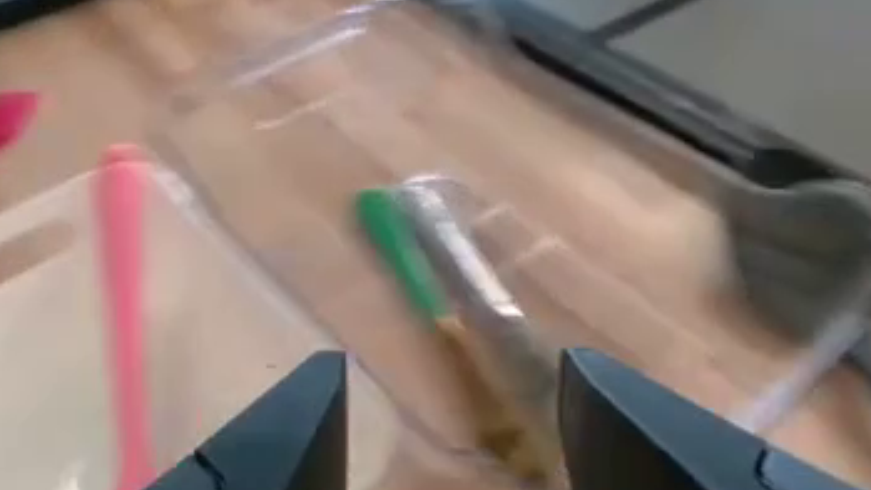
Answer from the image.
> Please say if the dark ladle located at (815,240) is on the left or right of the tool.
right
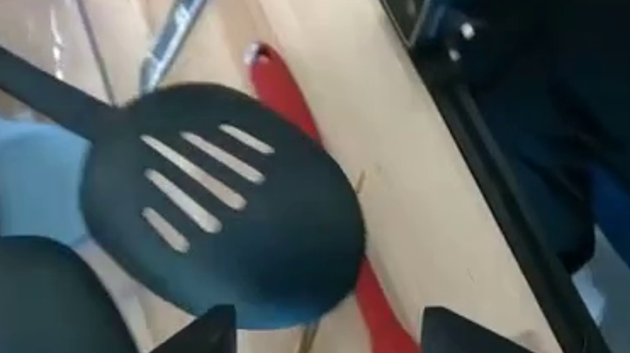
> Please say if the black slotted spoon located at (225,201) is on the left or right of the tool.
left
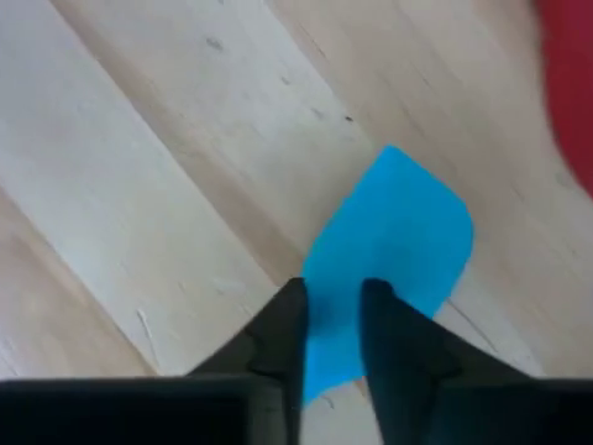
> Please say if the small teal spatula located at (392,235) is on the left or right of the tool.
right
